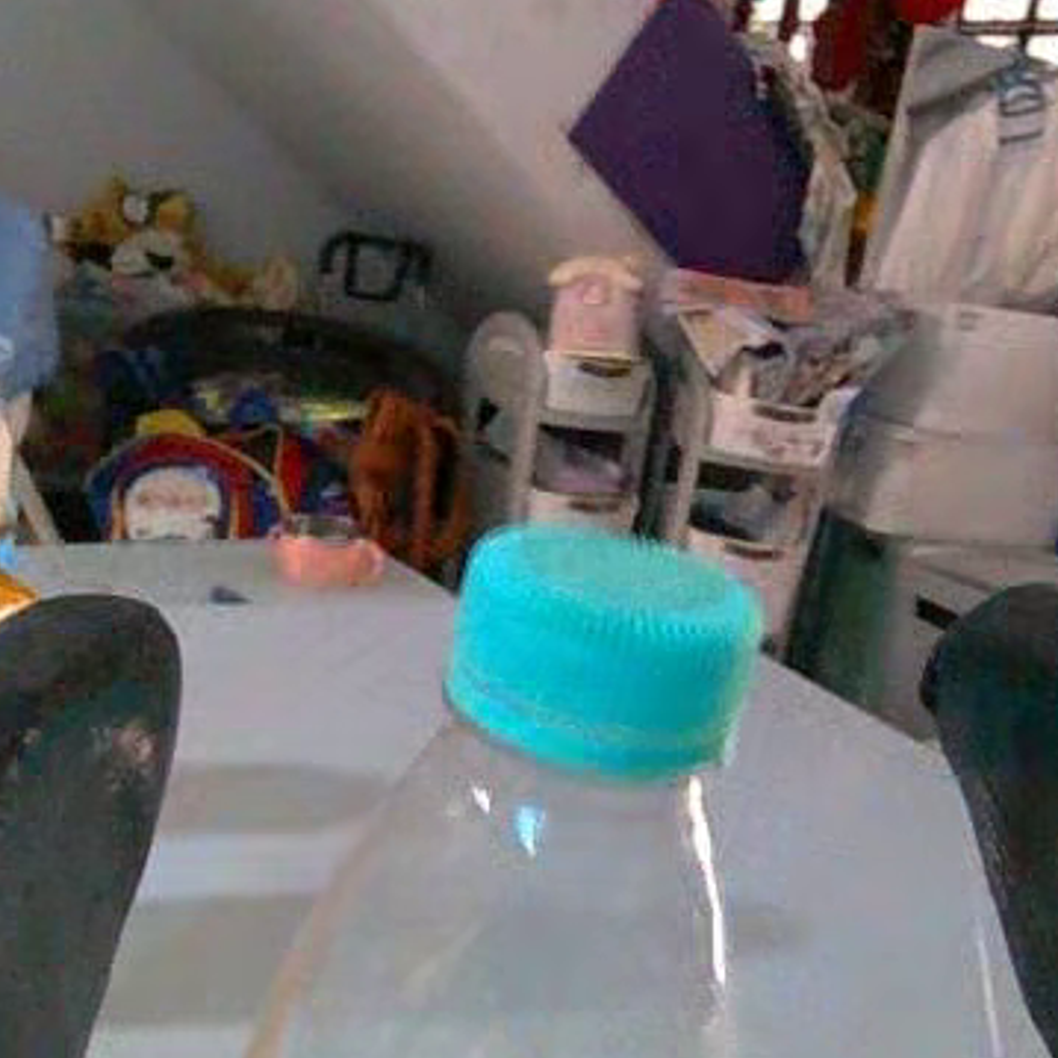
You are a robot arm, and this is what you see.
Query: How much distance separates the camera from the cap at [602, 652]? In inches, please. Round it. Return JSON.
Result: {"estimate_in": 4}
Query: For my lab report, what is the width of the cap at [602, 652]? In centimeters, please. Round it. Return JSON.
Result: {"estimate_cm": 3}
